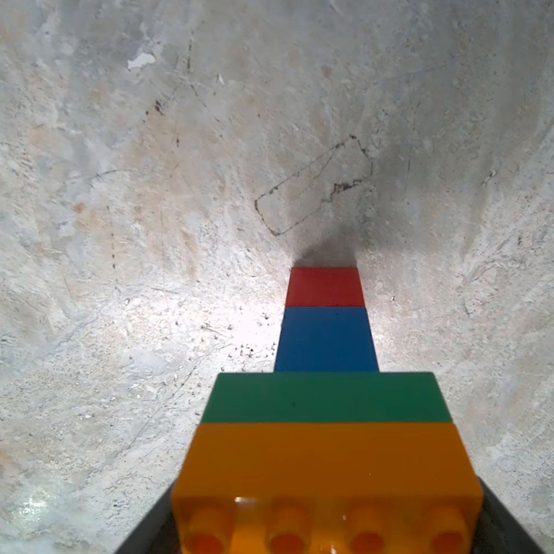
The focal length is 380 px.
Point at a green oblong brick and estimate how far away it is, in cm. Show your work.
Position in the image: (248, 396)
Edges: (209, 397), (442, 397)
Span in pixels = 442 - 209 = 233 px
Physical span ≈ 6.2 cm
Distance = focal length · physical span / span in pixels = 380 · 6.2 / 233 = 10.1 cm
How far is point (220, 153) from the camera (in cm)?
16.4
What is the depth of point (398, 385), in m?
0.104
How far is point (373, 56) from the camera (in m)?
0.153
